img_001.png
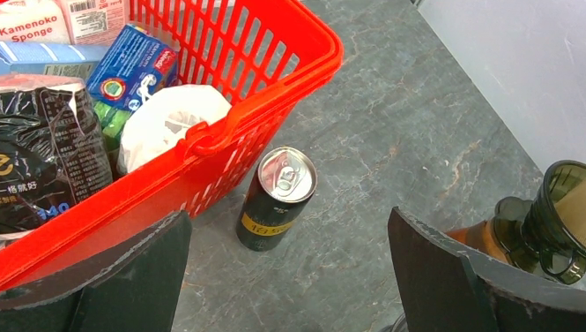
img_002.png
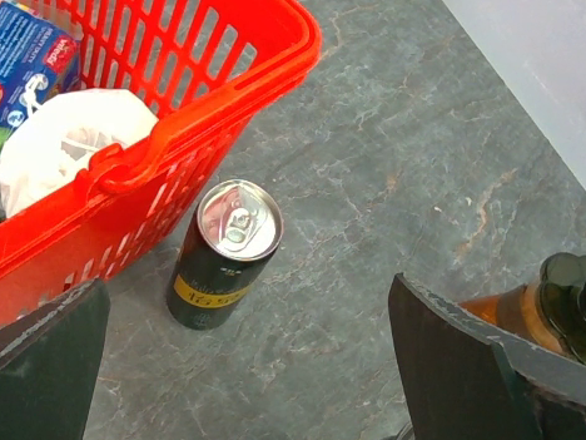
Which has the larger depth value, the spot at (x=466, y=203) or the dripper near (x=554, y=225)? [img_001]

the spot at (x=466, y=203)

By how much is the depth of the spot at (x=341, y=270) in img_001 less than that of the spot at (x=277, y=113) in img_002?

0.112 m

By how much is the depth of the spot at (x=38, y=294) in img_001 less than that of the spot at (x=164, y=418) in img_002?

0.325 m

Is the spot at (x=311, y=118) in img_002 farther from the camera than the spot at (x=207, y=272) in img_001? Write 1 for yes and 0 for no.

1

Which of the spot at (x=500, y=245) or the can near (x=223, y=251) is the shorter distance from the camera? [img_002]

the can near (x=223, y=251)

